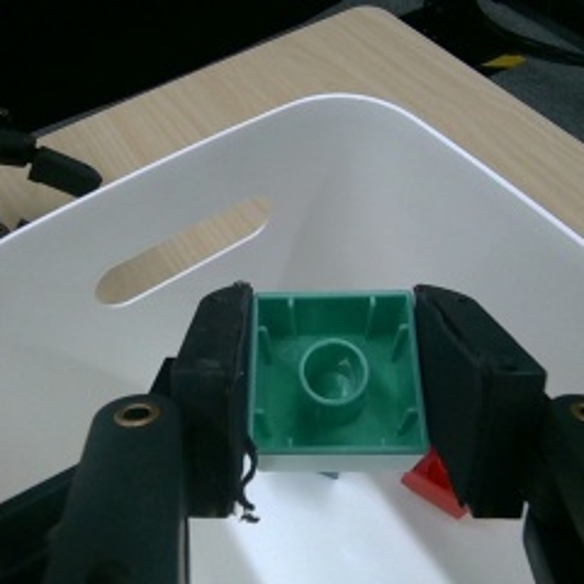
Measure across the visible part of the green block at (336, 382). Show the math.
True span ≈ 3.4 cm
Edges: (335, 294), (338, 471)
Apparent span = √((338 − 335)² + (471 − 294)²) = 177 px
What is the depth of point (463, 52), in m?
1.46
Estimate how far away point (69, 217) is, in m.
0.18
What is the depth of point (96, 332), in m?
0.23
